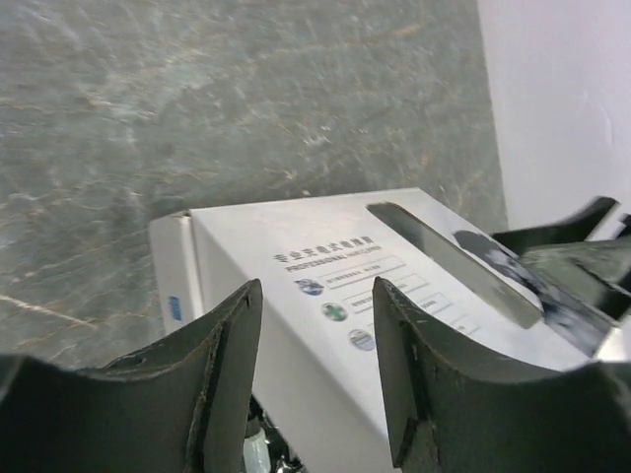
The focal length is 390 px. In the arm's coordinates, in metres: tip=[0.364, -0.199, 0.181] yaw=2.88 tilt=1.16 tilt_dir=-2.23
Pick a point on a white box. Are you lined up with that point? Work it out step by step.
White box: at (316, 251)
Spot straight below the gripper: (196, 287)
Gap right in the picture ≈ 0.057 m
Gap up in the picture ≈ 0.022 m
Picture right, in the arm's axes = (cos(yaw), sin(yaw)) = (cos(2.88), sin(2.88)) = (-0.966, 0.259)
Picture up, in the arm's axes = (-sin(yaw), cos(yaw)) = (-0.259, -0.966)
Move = gap right * picture right + gap up * picture up = 0.057 * (-0.966, 0.259) + 0.022 * (-0.259, -0.966) = (-0.061, -0.006) m
Target = tip + move = (0.364, -0.199) + (-0.061, -0.006) = (0.303, -0.205) m
Distance to move = sqrt((-0.061)^2 + (-0.006)^2) = 0.061 m
Lined up (within 0.02 m)? 0.061 >= 0.02, so no
